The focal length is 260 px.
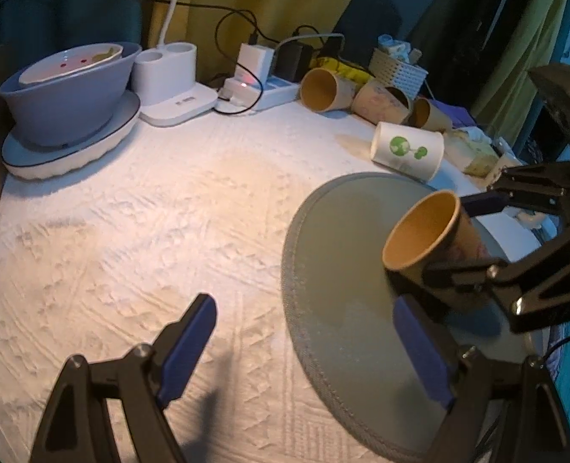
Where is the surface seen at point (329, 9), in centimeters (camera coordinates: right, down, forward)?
(6.6, -37.2, 31.4)

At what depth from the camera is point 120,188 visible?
0.602ft

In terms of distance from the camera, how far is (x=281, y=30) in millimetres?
314

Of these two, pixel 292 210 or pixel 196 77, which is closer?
pixel 292 210

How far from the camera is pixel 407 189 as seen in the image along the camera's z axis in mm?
285

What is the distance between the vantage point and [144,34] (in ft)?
0.71

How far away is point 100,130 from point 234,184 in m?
0.15

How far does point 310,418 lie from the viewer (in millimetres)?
116

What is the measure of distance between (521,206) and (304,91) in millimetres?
345

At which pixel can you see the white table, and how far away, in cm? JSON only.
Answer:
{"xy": [133, 231], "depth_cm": 16.3}

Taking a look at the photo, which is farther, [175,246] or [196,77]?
[196,77]

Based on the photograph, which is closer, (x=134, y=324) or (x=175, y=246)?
(x=134, y=324)

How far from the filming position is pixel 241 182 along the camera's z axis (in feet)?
0.74

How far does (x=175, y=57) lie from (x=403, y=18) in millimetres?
851

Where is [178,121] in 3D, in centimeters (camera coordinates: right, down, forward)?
(-12.4, -12.5, 26.3)

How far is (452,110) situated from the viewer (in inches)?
21.10

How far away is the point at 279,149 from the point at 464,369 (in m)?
0.26

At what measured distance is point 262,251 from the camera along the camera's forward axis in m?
0.18
